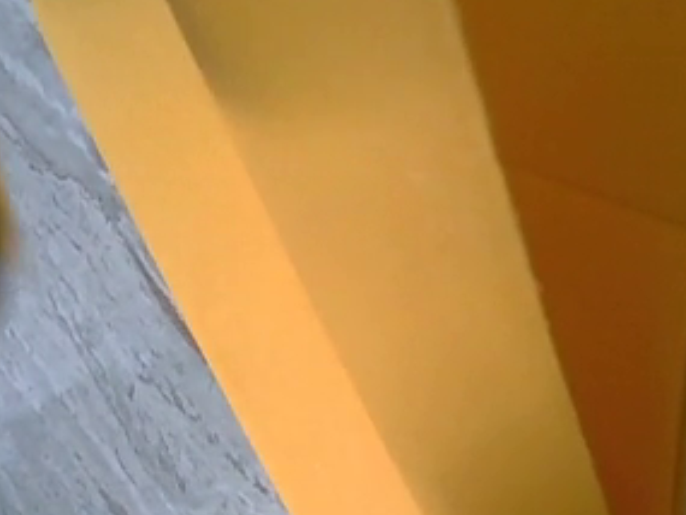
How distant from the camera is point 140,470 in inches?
5.90

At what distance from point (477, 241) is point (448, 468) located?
2.4 cm

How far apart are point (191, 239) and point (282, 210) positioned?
0.021 metres

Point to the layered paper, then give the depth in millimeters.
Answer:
(487, 114), 67 millimeters

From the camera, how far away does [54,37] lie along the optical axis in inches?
4.84

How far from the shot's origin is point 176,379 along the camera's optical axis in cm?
12.9

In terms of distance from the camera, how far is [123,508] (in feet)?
0.530

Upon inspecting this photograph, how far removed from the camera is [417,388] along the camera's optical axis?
3.31 inches

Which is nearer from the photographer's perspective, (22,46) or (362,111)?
(362,111)

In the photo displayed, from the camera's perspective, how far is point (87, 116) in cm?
12.2

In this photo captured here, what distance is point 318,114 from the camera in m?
0.082

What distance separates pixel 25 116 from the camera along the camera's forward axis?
142 mm

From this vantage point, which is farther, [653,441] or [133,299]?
[133,299]

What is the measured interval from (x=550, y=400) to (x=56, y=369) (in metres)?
0.115

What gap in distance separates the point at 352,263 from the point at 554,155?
27 millimetres

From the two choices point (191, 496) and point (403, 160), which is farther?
point (191, 496)

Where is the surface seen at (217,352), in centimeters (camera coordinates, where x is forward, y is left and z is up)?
(11.4, 1.5, -1.1)

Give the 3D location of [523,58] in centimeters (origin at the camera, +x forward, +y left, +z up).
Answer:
(6.3, -1.2, 1.3)
